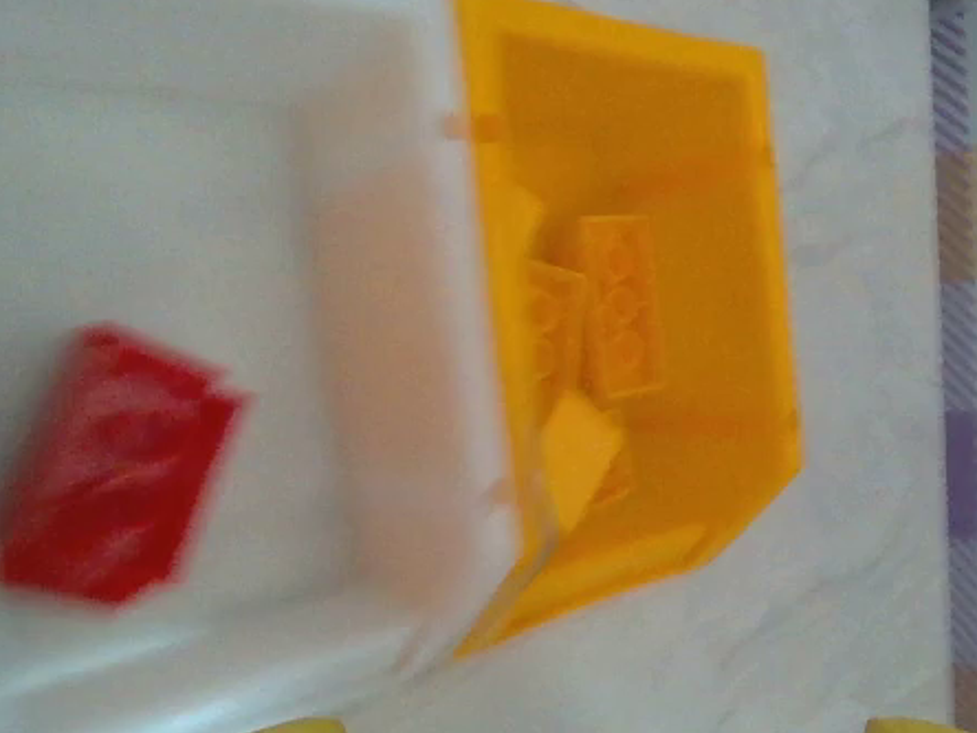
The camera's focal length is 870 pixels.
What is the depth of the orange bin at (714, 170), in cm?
27.4
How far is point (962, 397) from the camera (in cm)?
59.0
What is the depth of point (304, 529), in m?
0.26
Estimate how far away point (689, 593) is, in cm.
37.6
